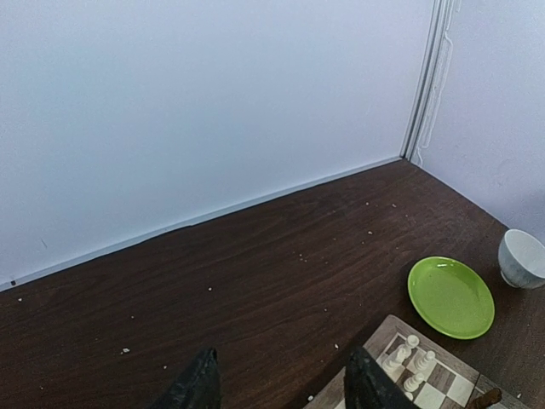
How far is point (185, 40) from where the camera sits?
1.072 ft

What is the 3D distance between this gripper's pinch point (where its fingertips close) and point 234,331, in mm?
250

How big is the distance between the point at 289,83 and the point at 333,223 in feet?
0.832

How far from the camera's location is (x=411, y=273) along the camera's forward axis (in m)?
0.382

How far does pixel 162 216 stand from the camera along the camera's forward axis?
1.496 feet

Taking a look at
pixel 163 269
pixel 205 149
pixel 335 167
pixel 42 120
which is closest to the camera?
pixel 42 120

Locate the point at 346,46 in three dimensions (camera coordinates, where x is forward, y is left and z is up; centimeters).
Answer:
(47.1, -12.4, 31.4)

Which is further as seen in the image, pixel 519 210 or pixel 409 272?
pixel 519 210

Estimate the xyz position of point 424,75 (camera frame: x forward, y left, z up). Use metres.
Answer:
(0.632, -0.379, 0.361)

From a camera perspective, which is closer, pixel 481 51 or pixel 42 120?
pixel 42 120

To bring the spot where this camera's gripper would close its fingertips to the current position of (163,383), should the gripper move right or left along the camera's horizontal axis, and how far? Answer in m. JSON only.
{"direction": "left", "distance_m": 0.128}

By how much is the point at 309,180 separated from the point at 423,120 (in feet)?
1.287

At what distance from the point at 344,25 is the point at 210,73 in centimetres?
26.9

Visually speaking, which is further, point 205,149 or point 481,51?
point 481,51

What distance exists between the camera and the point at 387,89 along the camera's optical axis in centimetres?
59.7

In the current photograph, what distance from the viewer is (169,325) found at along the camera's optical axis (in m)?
0.317

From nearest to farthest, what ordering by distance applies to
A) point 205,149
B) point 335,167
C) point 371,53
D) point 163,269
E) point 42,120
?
point 42,120 < point 163,269 < point 205,149 < point 371,53 < point 335,167

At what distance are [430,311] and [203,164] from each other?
1.343ft

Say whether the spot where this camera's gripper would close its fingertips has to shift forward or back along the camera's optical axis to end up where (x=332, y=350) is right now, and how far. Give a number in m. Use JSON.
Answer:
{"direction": "forward", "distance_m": 0.215}

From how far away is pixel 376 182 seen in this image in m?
0.614

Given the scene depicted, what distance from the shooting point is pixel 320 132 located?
557 millimetres

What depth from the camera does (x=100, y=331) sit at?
0.294 metres

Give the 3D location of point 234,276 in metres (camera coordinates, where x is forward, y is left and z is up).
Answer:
(0.388, 0.063, -0.088)

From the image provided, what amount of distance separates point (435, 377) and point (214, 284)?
0.992 feet

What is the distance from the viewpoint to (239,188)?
52.0cm

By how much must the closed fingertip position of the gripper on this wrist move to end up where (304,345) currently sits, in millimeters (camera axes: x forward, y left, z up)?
(219, -27, -103)

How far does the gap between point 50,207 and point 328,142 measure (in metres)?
0.526
